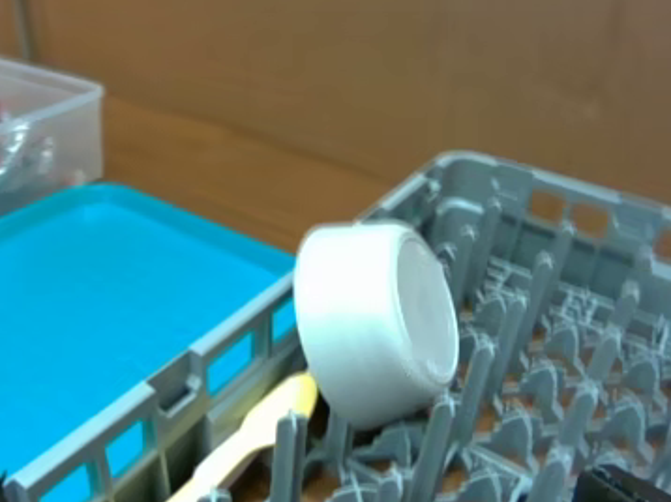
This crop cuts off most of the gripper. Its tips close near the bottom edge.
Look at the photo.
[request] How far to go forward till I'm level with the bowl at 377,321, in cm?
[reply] roughly 18.1 centimetres
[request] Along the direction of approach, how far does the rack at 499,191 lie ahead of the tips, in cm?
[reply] roughly 40.4 centimetres
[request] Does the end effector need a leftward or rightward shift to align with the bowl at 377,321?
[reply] right
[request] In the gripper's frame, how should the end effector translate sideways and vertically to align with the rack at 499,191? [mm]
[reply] 170 millimetres right, then 74 millimetres down
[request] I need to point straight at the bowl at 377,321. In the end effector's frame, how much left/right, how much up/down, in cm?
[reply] 4.2 centimetres right, then 7.0 centimetres down
